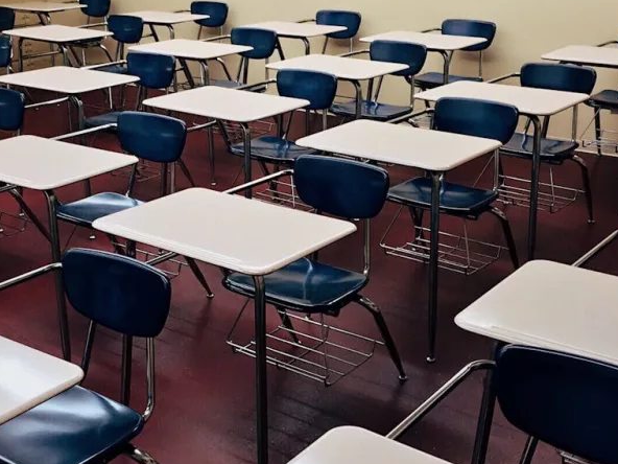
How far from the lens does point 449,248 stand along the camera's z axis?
15.7 ft

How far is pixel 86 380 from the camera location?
333cm

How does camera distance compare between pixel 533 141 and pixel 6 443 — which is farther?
pixel 533 141

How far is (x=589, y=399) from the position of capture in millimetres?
1894

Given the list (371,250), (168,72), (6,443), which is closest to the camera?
(6,443)

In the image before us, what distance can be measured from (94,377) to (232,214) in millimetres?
980

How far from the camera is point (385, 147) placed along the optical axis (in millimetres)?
3743

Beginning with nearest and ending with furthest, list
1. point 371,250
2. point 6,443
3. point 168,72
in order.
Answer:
1. point 6,443
2. point 371,250
3. point 168,72

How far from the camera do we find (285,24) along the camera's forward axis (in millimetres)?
7398

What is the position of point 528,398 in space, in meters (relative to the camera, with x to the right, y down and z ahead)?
(0.49, 0.37, 1.98)

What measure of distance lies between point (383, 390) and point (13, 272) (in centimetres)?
211

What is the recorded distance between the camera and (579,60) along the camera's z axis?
5.57 m

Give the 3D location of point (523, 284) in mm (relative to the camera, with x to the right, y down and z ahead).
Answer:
(587, 145, 2429)

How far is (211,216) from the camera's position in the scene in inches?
115

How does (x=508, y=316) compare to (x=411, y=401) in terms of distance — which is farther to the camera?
(x=411, y=401)

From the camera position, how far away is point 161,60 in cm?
578

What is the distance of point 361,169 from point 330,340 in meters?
0.82

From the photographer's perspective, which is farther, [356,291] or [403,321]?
[403,321]

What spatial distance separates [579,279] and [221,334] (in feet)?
5.80

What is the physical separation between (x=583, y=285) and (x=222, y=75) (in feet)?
21.2

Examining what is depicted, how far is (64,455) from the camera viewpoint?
2080 millimetres

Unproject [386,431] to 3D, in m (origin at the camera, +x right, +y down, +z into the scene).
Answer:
(0.27, 0.71, 3.10)

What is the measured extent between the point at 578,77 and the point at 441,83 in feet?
4.44
